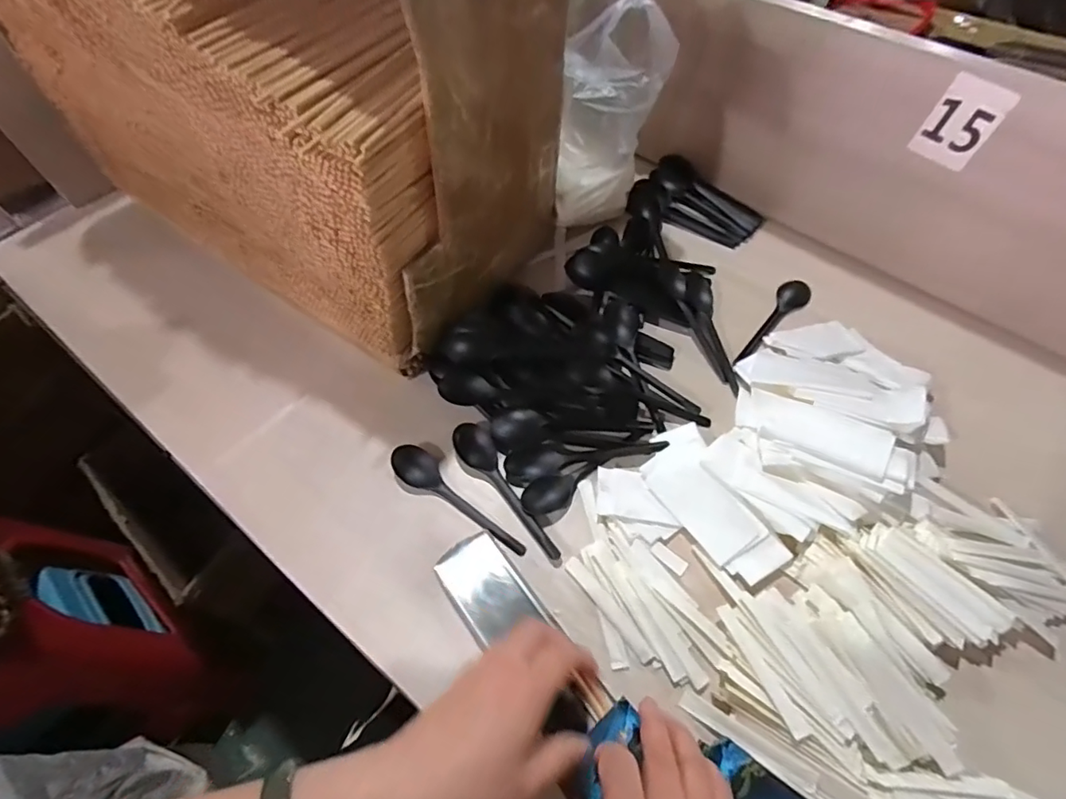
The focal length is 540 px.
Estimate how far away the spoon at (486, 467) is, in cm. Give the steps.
Edge pixels: (469, 422), (556, 566)
True size across the view: about 14.4 cm
Size in pixels = sqrt((556 - 469)^2 + (566 - 422)^2) = 168 px
Distance = focal length * true size / size in pixels = 540 * 14.4 / 168 = 46.3 cm
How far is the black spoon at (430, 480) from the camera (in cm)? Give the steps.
Edge pixels: (405, 444), (518, 556)
True size across the view: about 13.6 cm
Size in pixels = sqrt((518 - 405)^2 + (556 - 444)^2) = 159 px
Distance = focal length * true size / size in pixels = 540 * 13.6 / 159 = 46.2 cm
